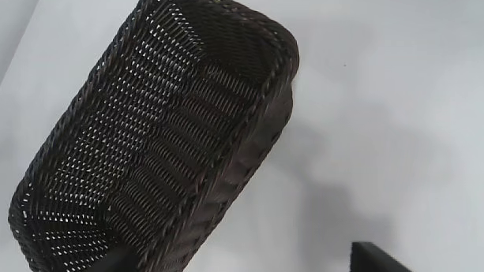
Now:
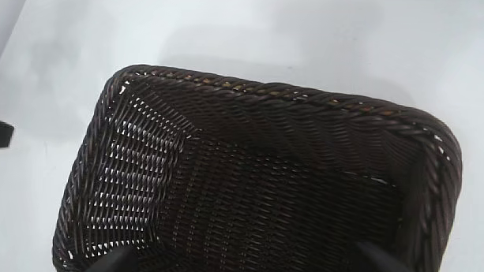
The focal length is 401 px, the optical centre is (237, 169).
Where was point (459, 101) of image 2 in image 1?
[437, 113]
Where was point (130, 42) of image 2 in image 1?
hidden
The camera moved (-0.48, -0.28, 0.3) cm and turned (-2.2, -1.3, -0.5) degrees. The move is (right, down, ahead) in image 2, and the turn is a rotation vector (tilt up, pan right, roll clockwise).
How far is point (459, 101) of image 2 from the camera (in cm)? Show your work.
Match in image 1: (437, 113)
Lens distortion: small
With the camera's turn undone = (437, 113) rotated by (2.2, 1.3, 0.5) degrees = (450, 98)
Shift in x = 450 - 459 = -9 px, too small to triangulate
Depth by eye ~ 30.1 cm
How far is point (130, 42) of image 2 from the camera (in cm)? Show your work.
Match in image 1: hidden, so can't triangulate
Depth by eye ~ 50.5 cm
